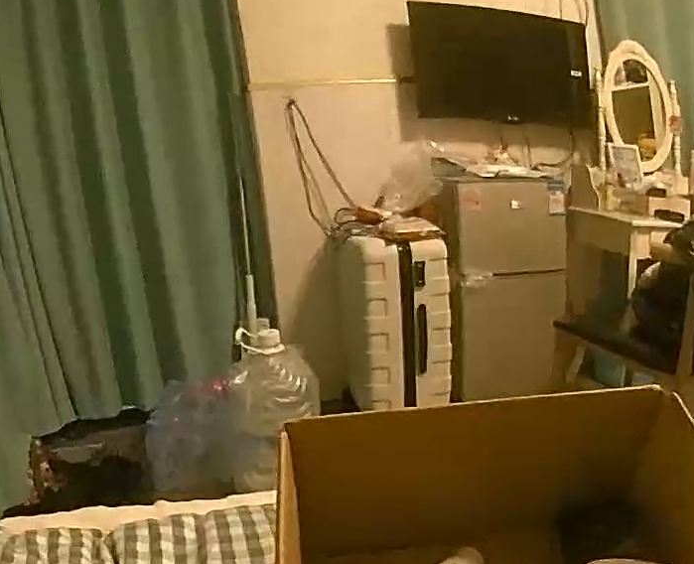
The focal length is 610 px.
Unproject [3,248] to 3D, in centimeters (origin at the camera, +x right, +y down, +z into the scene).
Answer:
(-114.3, -16.8, 187.6)

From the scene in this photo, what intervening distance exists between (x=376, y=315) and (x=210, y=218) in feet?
2.42

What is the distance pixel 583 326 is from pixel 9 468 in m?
1.76

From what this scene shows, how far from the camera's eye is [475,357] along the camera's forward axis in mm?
1988

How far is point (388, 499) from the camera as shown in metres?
0.34

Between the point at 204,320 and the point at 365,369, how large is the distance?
0.66m

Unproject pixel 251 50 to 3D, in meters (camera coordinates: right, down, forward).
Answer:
(-0.296, -0.840, 2.078)

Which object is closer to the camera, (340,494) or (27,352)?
(340,494)

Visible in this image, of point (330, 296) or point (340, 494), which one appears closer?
point (340, 494)

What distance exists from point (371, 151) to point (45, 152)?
1135mm

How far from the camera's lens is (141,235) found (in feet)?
6.98

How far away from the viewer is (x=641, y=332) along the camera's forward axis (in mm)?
1633

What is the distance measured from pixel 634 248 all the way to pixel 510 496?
1842 mm

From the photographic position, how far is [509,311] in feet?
6.53

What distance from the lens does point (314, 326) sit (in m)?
2.28

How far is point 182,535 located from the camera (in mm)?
398

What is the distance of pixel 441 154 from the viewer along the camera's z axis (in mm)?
2177

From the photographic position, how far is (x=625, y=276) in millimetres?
1997

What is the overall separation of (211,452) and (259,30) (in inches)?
57.66

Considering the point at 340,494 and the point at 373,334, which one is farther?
the point at 373,334

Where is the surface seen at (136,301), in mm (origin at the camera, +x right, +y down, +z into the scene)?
(-749, 54, 2134)
